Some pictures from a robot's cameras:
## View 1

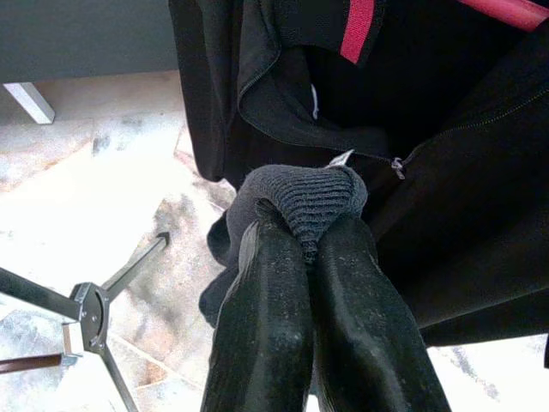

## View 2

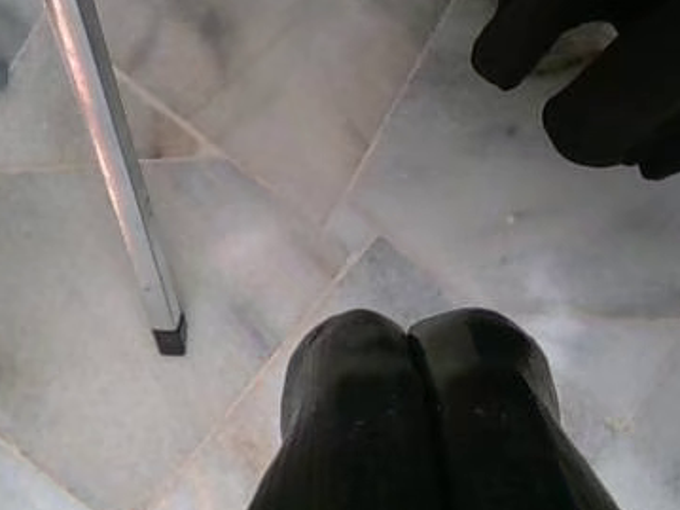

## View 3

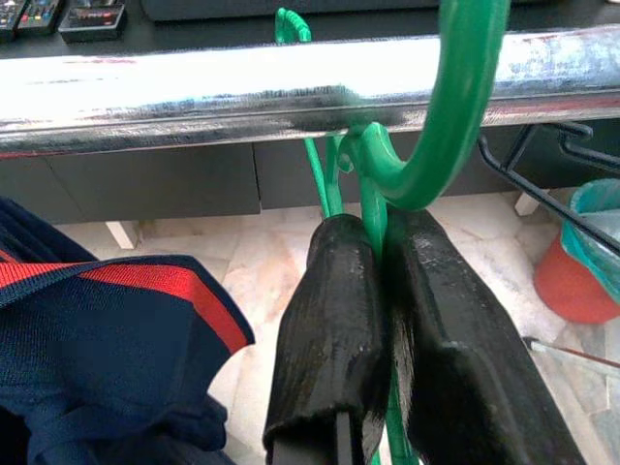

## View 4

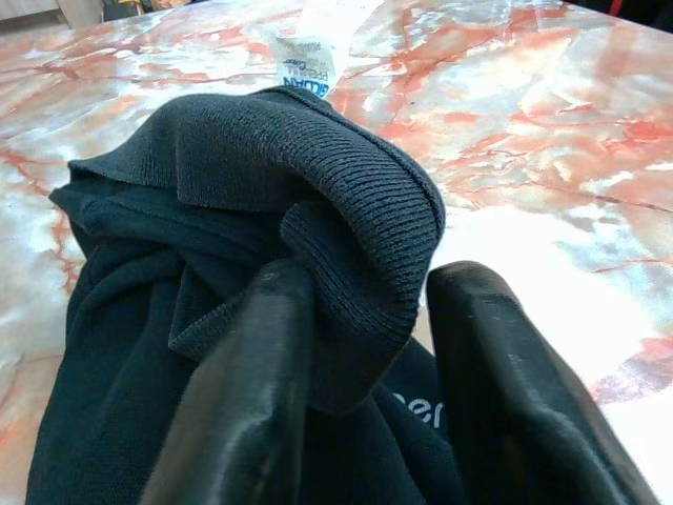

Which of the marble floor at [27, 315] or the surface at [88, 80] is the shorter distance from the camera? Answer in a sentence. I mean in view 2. In the comparison between the marble floor at [27, 315] and the surface at [88, 80], the closer to the camera is the surface at [88, 80].
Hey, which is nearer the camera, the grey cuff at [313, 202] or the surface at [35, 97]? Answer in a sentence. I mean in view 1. Of the two, the grey cuff at [313, 202] and the surface at [35, 97], the one nearest the camera is the grey cuff at [313, 202].
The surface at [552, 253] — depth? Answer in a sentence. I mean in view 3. The surface at [552, 253] sits 88.2 centimetres from the camera.
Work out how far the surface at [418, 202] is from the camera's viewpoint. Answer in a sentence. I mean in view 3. The picture puts the surface at [418, 202] at a depth of 6.6 centimetres.
